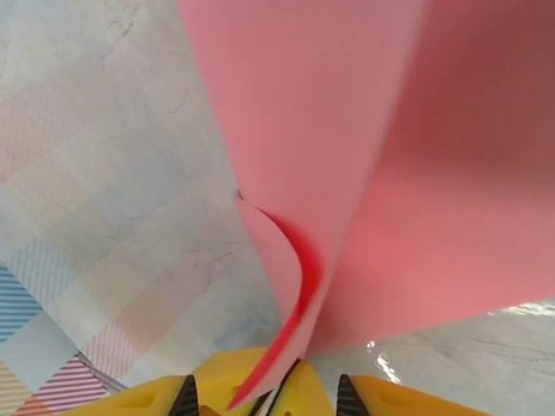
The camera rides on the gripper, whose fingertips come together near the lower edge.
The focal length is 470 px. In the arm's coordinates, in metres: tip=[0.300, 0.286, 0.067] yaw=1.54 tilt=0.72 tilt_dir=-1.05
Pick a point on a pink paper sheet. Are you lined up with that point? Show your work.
Pink paper sheet: pixel (428, 96)
Where the gripper would land, going straight down: (395, 226)
Offset right in the image ≈ 0.000 m
Offset up in the image ≈ 0.040 m
Image right, in the arm's axes = (cos(yaw), sin(yaw)) = (cos(1.54), sin(1.54)) = (0.031, 1.000)
Image up, in the arm's axes = (-sin(yaw), cos(yaw)) = (-1.000, 0.031)
Move = offset right × image right + offset up × image up = 0.000 × (0.031, 1.000) + 0.040 × (-1.000, 0.031) = (-0.040, 0.001) m
Goal = tip + move = (0.300, 0.286) + (-0.040, 0.001) = (0.260, 0.287) m
Length of the move = √((-0.040)² + 0.001²) = 0.040 m
Lined up (within 0.02 m)? 0.040 ≥ 0.02, so no
